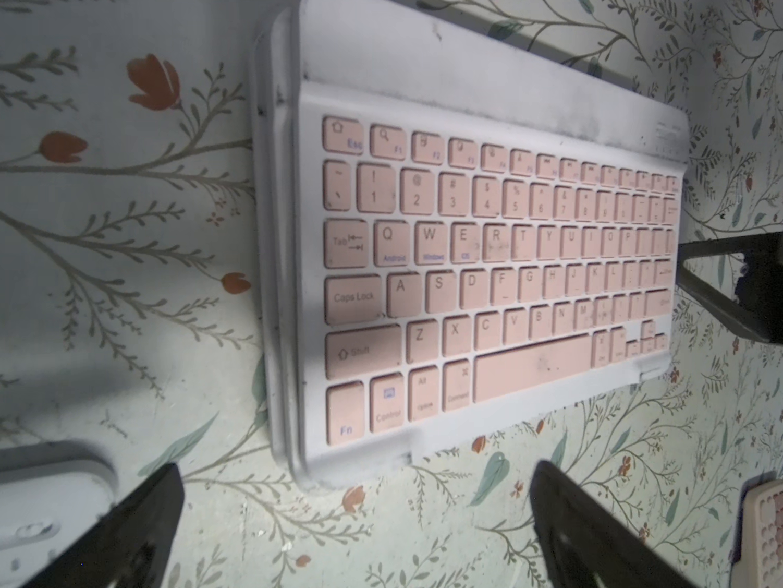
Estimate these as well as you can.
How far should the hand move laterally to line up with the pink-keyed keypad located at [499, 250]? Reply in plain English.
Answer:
Roughly 5.9 cm right for the pink-keyed keypad located at [499, 250].
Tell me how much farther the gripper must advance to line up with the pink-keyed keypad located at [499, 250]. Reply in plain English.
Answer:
7.1 cm.
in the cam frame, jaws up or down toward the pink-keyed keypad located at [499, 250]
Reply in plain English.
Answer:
Direction: up.
